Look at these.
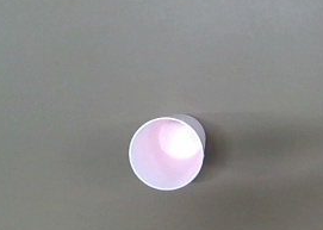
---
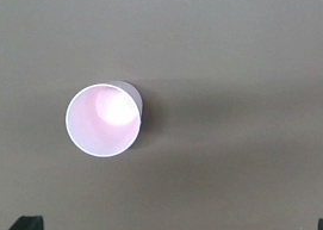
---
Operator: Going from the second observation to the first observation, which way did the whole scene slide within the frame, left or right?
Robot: right
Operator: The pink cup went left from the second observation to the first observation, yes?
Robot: no
